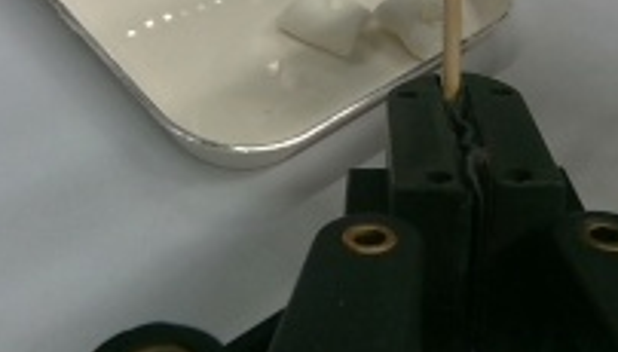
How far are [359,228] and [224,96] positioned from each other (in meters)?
0.150

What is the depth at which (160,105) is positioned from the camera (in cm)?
21.3

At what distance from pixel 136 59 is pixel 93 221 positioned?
0.060 m

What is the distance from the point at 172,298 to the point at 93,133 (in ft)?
0.194

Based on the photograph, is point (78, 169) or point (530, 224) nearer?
point (530, 224)

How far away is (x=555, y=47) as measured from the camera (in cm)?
25.7

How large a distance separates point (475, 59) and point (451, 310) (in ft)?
0.608

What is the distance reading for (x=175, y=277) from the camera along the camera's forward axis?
7.18 inches

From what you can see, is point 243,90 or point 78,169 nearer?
point 78,169

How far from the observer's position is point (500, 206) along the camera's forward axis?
7.6cm

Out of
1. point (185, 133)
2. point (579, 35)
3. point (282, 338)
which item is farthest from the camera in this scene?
point (579, 35)

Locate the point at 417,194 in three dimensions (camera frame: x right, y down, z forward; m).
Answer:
(0.013, 0.002, 0.078)

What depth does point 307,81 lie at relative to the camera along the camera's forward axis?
0.742 ft

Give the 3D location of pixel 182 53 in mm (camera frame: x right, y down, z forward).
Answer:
(-42, -41, 226)

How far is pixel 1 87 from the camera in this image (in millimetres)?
211

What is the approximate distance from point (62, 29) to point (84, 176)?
0.061 metres

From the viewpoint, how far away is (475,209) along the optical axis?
3.10 inches

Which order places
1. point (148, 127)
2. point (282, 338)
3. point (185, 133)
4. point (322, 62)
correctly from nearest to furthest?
1. point (282, 338)
2. point (185, 133)
3. point (148, 127)
4. point (322, 62)

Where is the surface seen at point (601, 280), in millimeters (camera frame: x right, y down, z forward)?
(29, 10, 64)

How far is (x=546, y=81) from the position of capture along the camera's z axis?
0.803ft

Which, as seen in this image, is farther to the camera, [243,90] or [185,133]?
[243,90]

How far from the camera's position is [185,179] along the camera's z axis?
20.0 cm

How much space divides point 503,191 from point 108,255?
0.435 ft
